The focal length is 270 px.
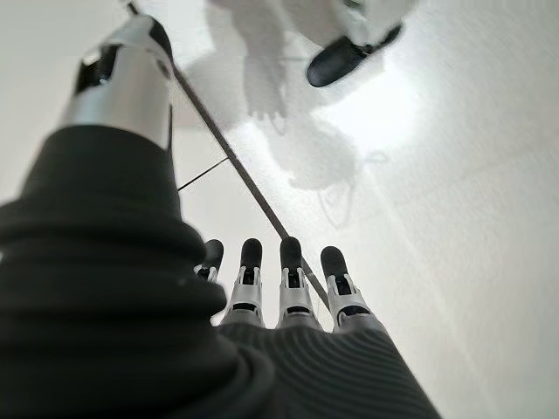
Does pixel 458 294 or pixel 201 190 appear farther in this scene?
pixel 458 294

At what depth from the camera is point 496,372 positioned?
0.601m

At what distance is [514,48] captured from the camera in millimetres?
485

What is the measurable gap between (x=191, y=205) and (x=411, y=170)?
18.02 inches

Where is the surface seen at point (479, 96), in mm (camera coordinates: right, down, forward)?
(403, -183, 518)

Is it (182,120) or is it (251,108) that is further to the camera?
(251,108)

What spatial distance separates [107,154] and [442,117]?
0.631 metres

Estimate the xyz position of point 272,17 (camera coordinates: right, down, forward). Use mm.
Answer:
(22, -343, 537)

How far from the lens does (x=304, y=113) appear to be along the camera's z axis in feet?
1.906

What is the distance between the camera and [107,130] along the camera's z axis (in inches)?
2.54

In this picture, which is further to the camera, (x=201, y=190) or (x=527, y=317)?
(x=527, y=317)

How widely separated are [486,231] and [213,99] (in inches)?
24.62

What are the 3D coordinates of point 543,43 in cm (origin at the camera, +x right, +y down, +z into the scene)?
(48.0, -26.0, 47.5)

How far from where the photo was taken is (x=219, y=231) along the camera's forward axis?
1.342 feet

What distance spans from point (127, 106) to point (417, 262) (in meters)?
0.659

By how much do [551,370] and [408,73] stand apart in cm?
67.4

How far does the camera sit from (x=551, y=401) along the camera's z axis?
0.592 m

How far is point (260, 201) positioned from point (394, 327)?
16.07 inches

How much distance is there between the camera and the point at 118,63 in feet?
0.252

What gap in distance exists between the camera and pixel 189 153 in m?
0.443

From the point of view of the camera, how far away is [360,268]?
0.621 m
